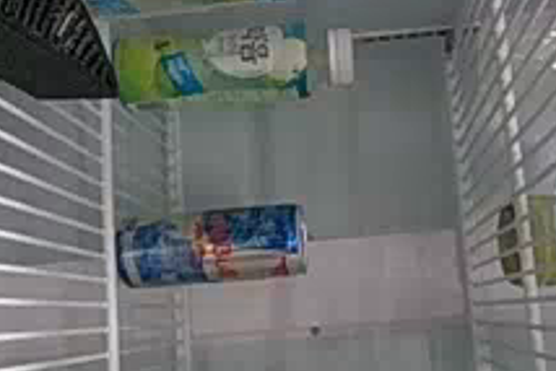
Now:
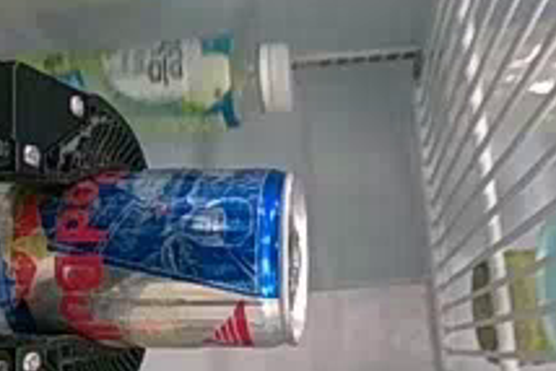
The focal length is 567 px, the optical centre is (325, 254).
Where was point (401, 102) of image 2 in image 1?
[436, 74]
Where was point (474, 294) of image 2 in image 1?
[500, 232]
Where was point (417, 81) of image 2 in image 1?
[448, 55]
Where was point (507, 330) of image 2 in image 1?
[528, 254]
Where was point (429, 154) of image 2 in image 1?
[460, 118]
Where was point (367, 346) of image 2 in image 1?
[406, 281]
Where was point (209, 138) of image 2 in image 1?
[268, 106]
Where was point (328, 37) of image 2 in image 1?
[375, 18]
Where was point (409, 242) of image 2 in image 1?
[441, 194]
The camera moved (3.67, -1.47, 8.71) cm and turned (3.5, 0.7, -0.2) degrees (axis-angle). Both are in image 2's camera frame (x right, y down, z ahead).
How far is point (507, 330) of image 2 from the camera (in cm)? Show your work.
Same point in image 1: (528, 254)
Lens distortion: small
Without the rotation = (528, 254) rotated by (-3.5, -0.7, 0.2) degrees = (521, 289)
Disparity in y = 289 - 330 = -41 px
Pixels from centre = 289 - 254 = 35 px
Depth = (focal length * move down - pixels from centre * move ahead) / disparity = (567 * (-1.47) - 35 * 8.71) / (-41) = (-833.49 - 304.85) / (-41) = -1138.34 / (-41) = 27.8 cm
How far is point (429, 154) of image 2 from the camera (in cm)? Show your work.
Same point in image 1: (460, 118)
Lens distortion: small
Without the rotation = (460, 118) rotated by (-3.5, -0.7, 0.2) degrees = (451, 155)
Disparity in x = 451 - 429 = 22 px
Pixels from centre = 451 - 325 = 126 px
Depth = (focal length * move right - pixels from centre * move ahead) / disparity = (567 * 3.67 - 126 * 8.71) / 22 = (2080.89 - 1097.46) / 22 = 983.43 / 22 = 44.7 cm
